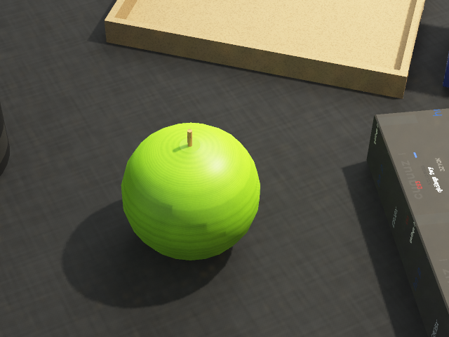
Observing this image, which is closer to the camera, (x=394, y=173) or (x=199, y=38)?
(x=394, y=173)

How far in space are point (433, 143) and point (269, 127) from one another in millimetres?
112

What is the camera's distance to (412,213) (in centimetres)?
48.7

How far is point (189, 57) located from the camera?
638mm

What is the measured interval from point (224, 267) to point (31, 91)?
194 millimetres

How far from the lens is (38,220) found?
0.532 metres

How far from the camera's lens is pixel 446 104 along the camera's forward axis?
1.993 ft

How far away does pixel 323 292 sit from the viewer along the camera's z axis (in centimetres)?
49.8

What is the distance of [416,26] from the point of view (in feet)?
2.085

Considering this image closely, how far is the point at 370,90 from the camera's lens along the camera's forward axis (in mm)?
613

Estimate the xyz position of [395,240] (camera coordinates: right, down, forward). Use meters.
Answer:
(0.097, 0.041, 0.522)

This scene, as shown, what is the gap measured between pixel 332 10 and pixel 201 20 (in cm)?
9.6

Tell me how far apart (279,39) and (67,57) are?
148 mm

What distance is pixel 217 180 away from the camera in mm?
469

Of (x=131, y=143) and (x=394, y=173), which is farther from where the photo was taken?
(x=131, y=143)

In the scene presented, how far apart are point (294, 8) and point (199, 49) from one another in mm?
89

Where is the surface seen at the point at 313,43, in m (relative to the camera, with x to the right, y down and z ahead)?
(0.063, -0.087, 0.646)

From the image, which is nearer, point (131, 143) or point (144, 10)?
point (131, 143)

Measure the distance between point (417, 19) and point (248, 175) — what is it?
22.7 cm

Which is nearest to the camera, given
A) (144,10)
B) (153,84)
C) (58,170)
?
(58,170)

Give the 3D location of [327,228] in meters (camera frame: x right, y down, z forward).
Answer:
(0.059, 0.034, 0.530)

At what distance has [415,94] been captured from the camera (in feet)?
2.014

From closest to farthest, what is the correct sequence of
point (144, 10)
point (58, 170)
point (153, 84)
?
point (58, 170)
point (153, 84)
point (144, 10)
